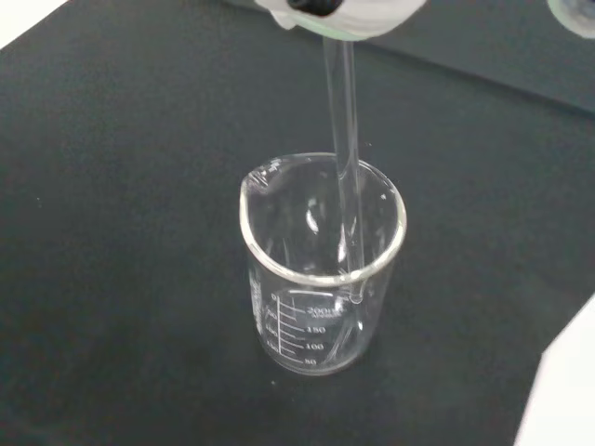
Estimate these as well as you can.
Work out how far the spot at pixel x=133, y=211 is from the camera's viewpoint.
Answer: Approximately 13.9 inches.
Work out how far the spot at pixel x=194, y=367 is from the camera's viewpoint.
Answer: Approximately 11.5 inches.
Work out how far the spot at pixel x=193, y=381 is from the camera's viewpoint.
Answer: Approximately 11.3 inches.
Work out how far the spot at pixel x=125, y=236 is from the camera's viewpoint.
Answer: Approximately 13.5 inches.
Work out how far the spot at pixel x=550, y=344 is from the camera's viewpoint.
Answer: Approximately 12.0 inches.
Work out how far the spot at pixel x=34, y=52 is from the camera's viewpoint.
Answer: Approximately 17.6 inches.
